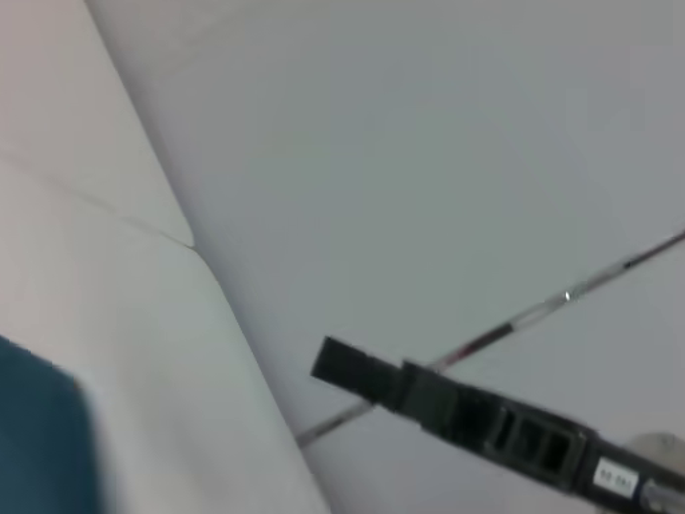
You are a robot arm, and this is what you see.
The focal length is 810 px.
Query: Answer this for the image: point <554, 208> closer to the camera than point <18, 233>? Format: JSON
Result: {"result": false}
Query: How much distance separates the camera from point <272, 114>? (in cm) Format: JSON
Result: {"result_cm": 74.9}
Query: Please tell me the depth of point <404, 163> as seen from the camera. (in cm) Format: JSON
Result: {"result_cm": 70.6}
Query: Is point <240, 117> or is point <103, 198> the farther one from the camera? Format: JSON
Result: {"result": "point <240, 117>"}
